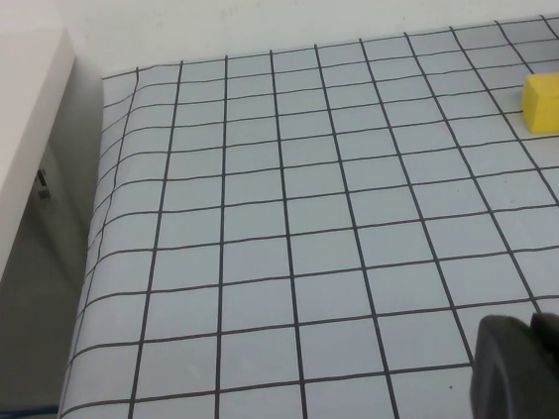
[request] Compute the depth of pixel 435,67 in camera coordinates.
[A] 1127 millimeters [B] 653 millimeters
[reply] B
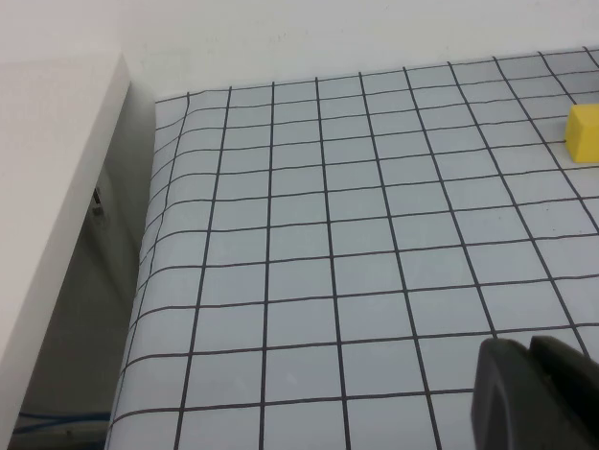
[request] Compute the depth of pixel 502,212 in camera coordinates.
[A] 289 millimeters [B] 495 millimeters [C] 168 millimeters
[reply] B
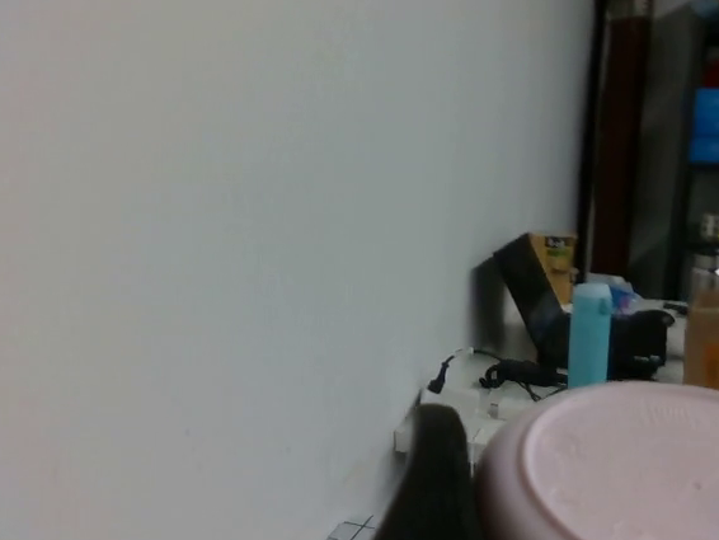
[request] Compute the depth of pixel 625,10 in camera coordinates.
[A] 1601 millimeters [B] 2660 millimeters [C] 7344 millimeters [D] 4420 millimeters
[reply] B
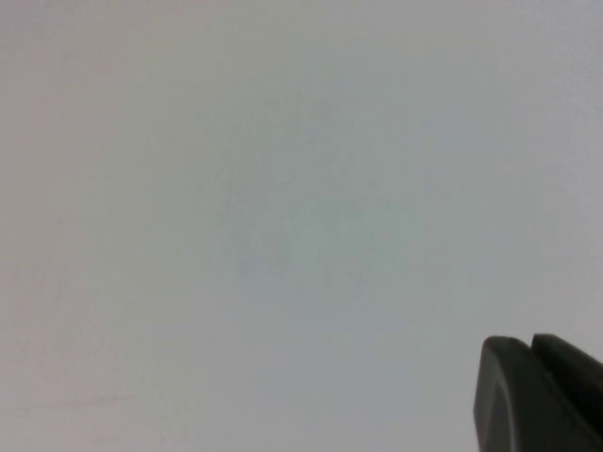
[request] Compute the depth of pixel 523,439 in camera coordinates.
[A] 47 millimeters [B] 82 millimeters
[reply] B
